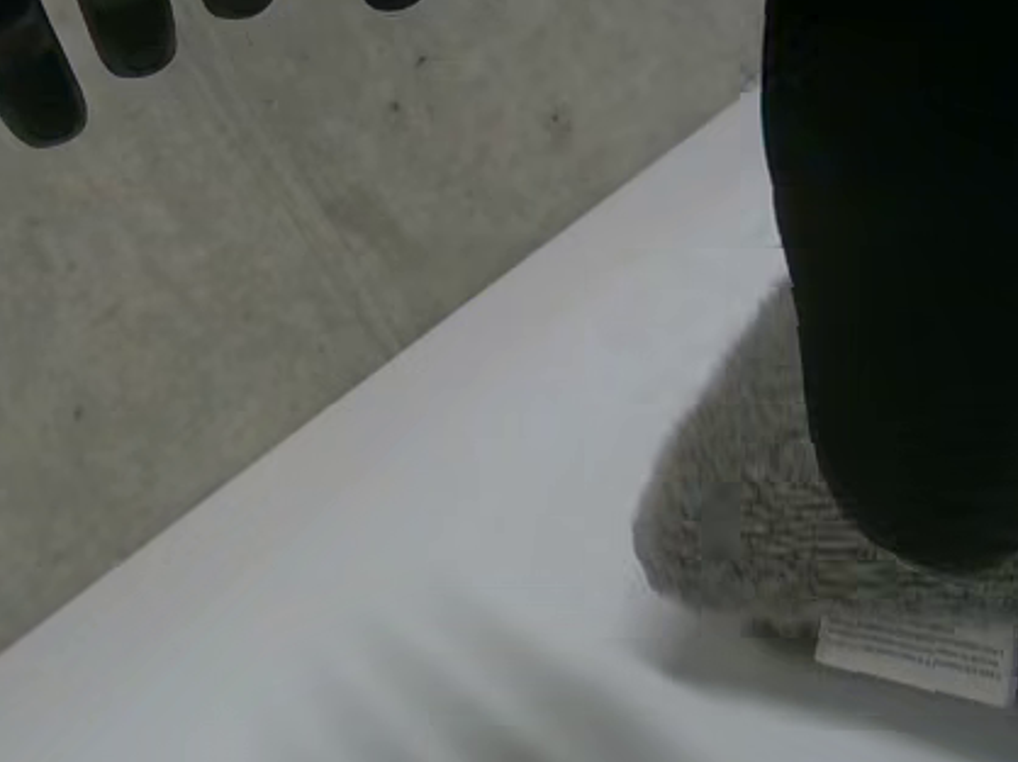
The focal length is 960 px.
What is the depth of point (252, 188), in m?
0.66
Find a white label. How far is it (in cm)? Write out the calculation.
Position in the image: (916, 653)
Edges: (916, 687), (920, 624)
Size in the image = √((920 − 916)² + (687 − 624)²) = 63 px
Physical size ≈ 1.4 cm
Depth = focal length × physical size / size in the image = 960 × 1.4 / 63 = 21.3 cm
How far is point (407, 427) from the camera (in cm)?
56.2
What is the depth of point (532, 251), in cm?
75.3
